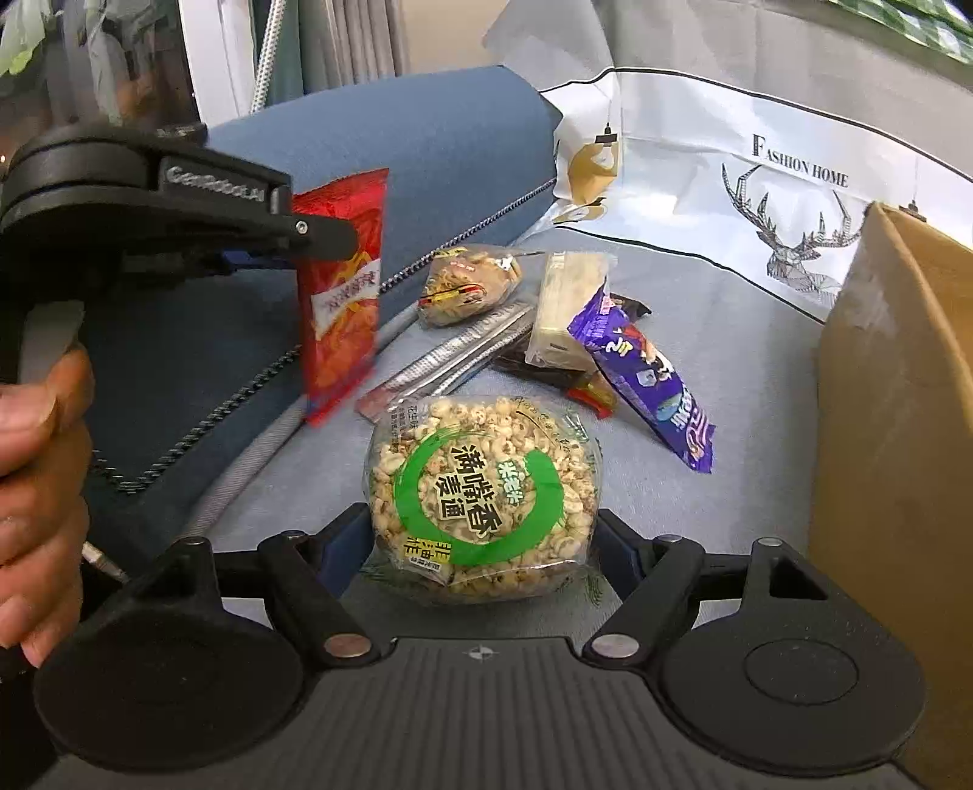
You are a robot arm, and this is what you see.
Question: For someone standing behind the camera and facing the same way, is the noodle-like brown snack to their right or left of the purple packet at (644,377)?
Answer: Left.

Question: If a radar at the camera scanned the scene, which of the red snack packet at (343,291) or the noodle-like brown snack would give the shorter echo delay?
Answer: The red snack packet.

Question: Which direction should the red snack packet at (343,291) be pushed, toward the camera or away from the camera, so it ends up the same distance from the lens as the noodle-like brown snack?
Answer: Away from the camera.

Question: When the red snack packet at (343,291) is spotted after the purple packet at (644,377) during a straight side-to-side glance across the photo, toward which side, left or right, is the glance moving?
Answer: Left.

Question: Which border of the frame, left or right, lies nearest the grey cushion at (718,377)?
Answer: Right.

